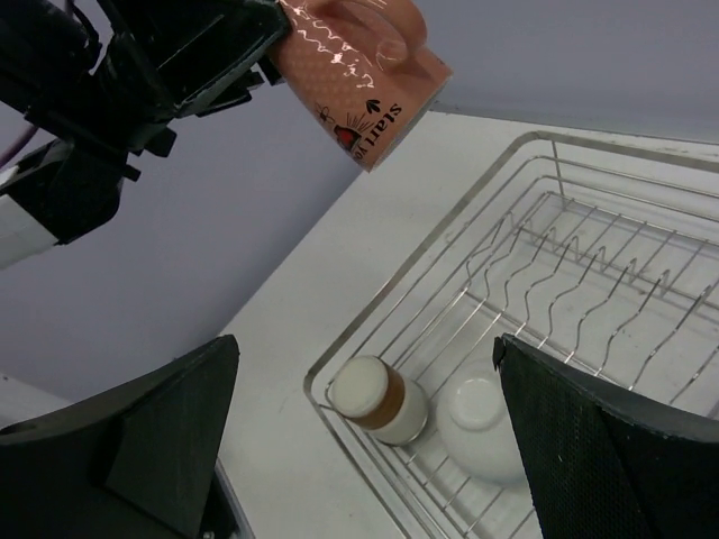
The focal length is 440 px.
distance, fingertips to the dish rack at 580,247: 44.9 cm
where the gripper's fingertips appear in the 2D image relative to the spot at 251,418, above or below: above
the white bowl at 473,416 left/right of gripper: right
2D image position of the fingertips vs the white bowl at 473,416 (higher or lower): higher
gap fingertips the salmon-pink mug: 12.9 cm
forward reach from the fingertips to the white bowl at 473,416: 6.9 cm
